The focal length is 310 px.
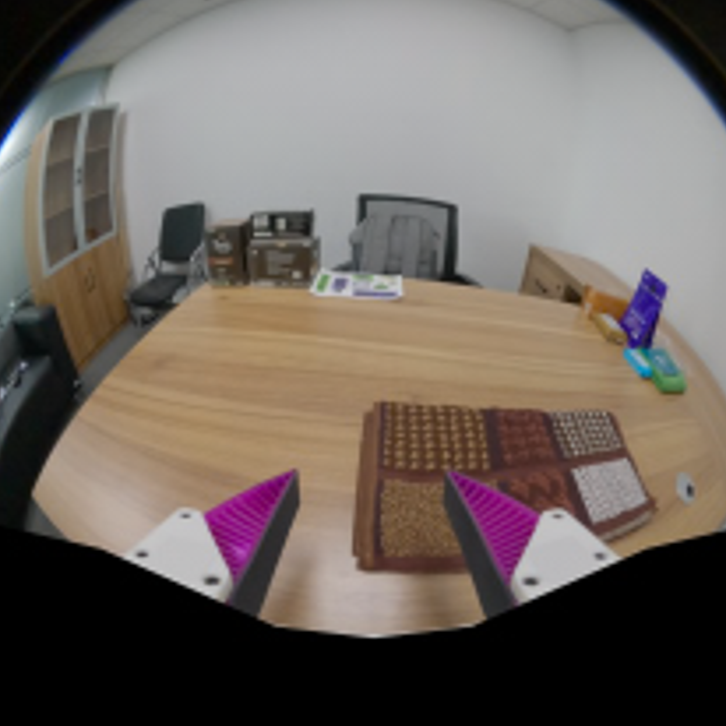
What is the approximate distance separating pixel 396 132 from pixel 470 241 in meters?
0.751

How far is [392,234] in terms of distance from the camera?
1041 millimetres

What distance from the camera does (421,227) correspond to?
1052 millimetres

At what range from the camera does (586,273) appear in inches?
39.23

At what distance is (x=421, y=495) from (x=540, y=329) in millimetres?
472

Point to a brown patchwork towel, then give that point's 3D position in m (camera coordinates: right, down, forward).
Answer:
[502, 474], at (0.139, 0.113, 0.274)

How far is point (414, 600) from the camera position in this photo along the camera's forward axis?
0.188 m

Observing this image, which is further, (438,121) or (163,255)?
(163,255)

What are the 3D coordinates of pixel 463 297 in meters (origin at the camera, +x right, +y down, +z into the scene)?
(0.222, -0.145, 0.649)

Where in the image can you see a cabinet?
(86,230)

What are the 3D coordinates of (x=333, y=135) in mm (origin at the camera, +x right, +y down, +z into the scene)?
(-172, -1208, 1307)

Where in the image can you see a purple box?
(646, 308)

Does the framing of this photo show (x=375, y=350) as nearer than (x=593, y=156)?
Yes

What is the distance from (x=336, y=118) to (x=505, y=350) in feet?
5.023

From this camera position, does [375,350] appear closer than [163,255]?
Yes

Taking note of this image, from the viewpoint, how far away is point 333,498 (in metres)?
0.268

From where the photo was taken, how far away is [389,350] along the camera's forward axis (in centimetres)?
46.6

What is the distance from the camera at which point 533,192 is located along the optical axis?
136.1cm

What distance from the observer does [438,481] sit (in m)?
0.269

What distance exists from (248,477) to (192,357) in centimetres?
24.6

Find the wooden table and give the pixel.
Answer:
(262, 389)
